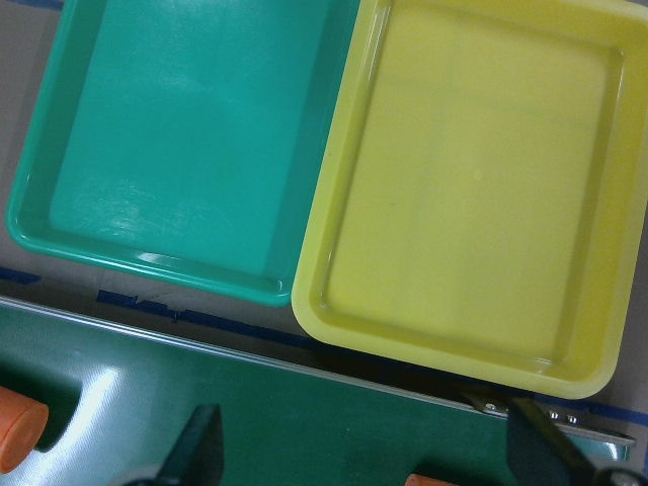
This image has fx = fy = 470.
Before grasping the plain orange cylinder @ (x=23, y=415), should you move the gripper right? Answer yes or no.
No
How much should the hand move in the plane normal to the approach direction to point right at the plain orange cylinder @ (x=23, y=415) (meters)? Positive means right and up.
[-0.203, -0.066]
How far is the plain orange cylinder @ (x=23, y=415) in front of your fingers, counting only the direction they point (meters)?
0.127
